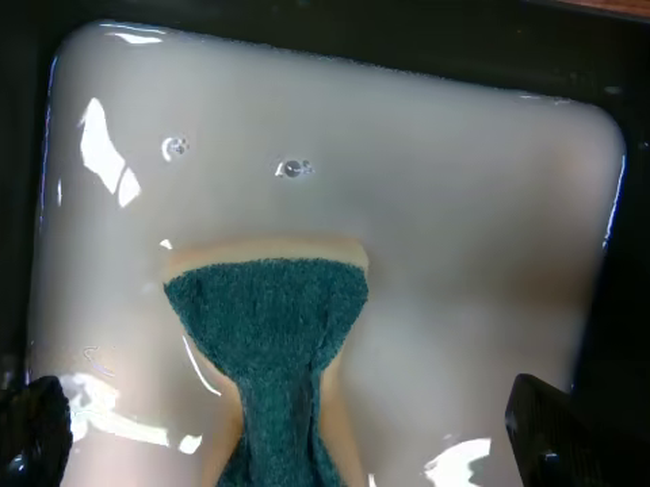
Tell me the distance between the point at (62,68) and the green sponge at (267,311). Give it in mm. No need to be exact.
89mm
Can you tell how far the green sponge at (267,311) is from the camera (mm)? No need to be exact.
107mm
If I'm looking through this camera, how far away is the point at (210,333) (mm)? No need to be exact.
107mm
In the actual world, the point at (138,145) is how far from the point at (83,232) (mm)? No need to be exact.
31mm
